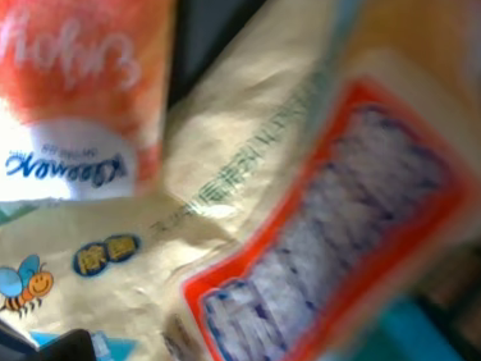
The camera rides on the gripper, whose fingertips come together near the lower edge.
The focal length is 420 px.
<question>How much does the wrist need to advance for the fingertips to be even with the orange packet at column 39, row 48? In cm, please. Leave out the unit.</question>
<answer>6.2</answer>
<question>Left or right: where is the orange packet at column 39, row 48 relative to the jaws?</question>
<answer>left</answer>
